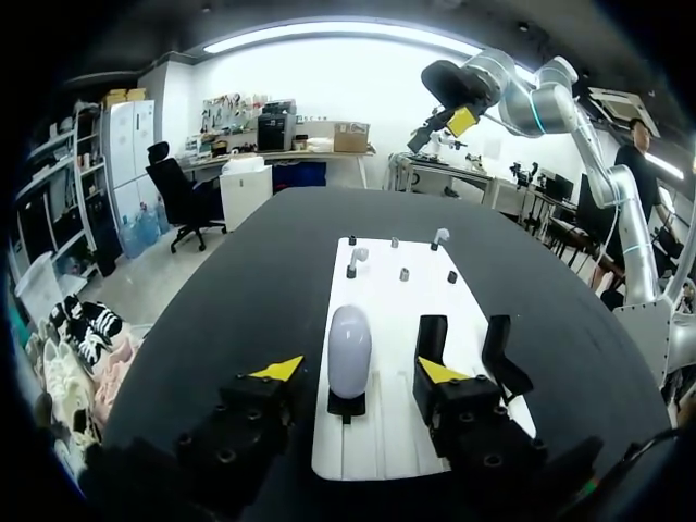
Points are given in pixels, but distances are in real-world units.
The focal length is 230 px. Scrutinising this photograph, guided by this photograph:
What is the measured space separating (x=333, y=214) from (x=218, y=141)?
130.16 inches

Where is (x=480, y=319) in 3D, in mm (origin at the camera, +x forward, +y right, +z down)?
(212, 119, 46)

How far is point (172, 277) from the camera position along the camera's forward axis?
1388 mm

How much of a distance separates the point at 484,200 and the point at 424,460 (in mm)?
2816

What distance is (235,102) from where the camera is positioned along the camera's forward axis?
213.4cm

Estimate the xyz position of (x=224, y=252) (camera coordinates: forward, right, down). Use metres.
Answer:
(0.298, -0.209, -0.032)

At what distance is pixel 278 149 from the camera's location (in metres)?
2.210

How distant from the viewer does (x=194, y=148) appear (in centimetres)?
227.4

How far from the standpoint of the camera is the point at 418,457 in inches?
4.05

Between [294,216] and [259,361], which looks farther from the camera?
[294,216]

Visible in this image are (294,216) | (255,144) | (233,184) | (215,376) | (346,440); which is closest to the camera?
(346,440)

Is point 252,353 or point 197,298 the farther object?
point 197,298

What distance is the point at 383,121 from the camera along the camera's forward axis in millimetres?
2463

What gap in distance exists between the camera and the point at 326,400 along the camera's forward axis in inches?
5.36

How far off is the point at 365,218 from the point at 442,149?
248.4 cm

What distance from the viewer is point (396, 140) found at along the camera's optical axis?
2.600m

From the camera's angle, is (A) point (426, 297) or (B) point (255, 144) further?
(B) point (255, 144)

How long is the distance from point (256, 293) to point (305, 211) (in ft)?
0.885

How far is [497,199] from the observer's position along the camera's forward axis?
2941 millimetres

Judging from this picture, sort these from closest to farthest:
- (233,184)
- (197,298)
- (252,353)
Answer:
(252,353)
(197,298)
(233,184)

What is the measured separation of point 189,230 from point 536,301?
267.4 centimetres

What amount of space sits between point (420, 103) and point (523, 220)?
2.355 m

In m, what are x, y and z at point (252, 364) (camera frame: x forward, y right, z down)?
(0.158, -0.089, 0.073)
